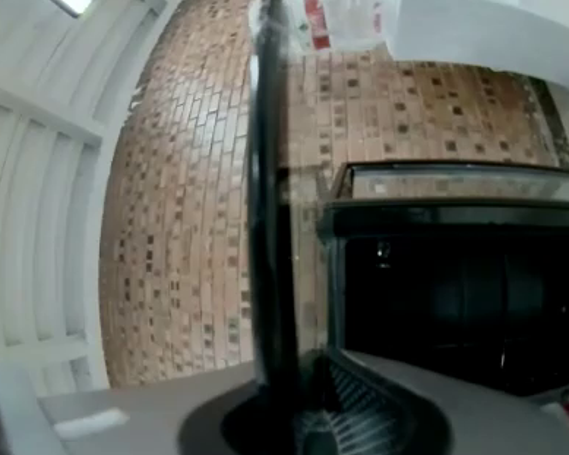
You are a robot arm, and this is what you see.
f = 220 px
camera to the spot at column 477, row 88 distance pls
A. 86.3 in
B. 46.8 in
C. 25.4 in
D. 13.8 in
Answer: C. 25.4 in
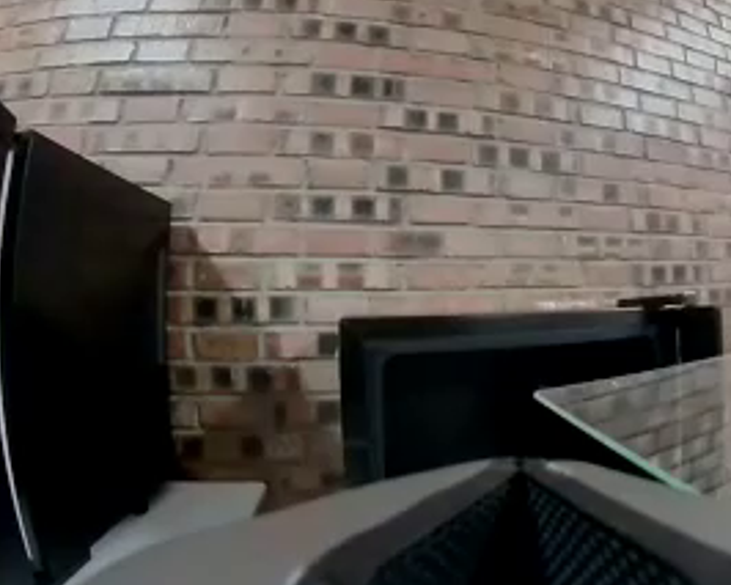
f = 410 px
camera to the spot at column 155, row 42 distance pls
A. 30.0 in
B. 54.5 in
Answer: A. 30.0 in
